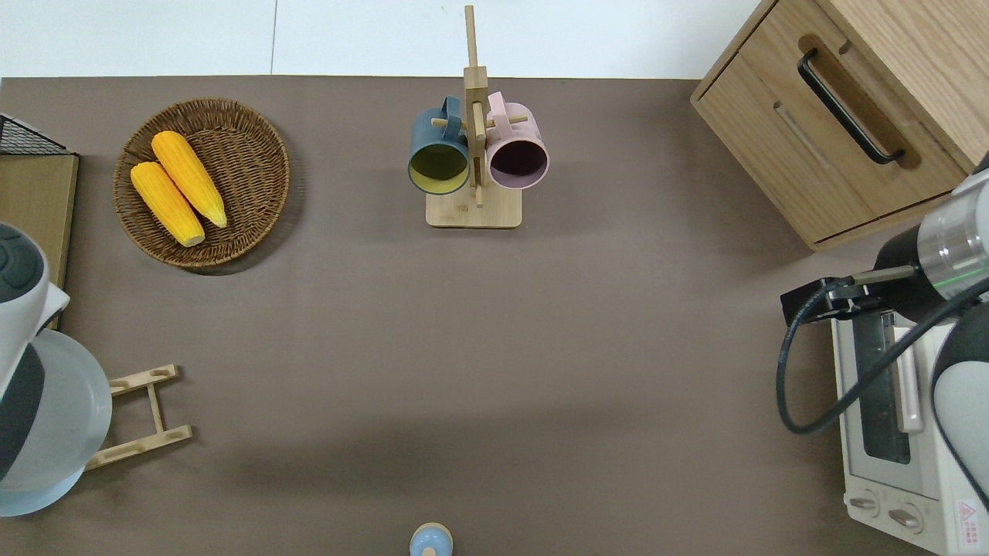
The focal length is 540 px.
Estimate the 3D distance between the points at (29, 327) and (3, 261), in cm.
5.1
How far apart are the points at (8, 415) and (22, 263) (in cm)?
9.2
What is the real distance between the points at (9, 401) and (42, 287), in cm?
7.2
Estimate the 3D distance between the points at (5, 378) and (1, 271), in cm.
6.6
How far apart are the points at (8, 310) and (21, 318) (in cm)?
1.5
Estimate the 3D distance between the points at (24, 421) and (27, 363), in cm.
3.7
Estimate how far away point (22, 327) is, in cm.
33.6
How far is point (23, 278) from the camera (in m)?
0.33
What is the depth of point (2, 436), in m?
0.32
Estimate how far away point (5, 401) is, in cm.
32.6
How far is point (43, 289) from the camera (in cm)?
35.0
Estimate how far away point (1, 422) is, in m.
0.32
